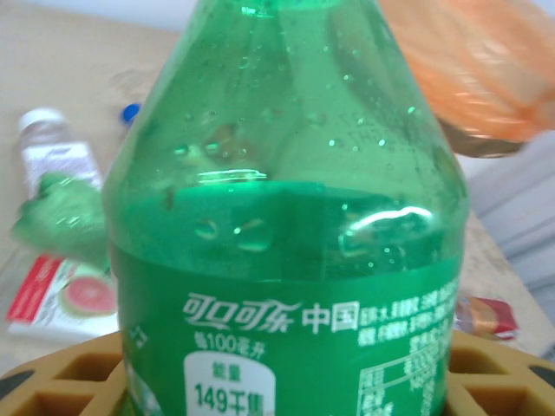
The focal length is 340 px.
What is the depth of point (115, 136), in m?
0.412
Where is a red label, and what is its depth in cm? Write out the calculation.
Location: (28, 302)
Endpoints: (23, 283), (45, 294)
Span in pixels = sqrt((45 - 23)**2 + (294 - 283)**2) = 25 px
Real span ~ 1.8 cm
Depth = focal length * real span / span in pixels = 340 * 1.8 / 25 = 24.5 cm
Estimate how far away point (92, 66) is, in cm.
45.8
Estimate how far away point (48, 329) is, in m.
0.243
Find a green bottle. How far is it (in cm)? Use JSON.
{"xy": [284, 194], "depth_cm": 4.9}
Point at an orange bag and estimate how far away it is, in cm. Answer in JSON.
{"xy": [480, 55], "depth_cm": 23.4}
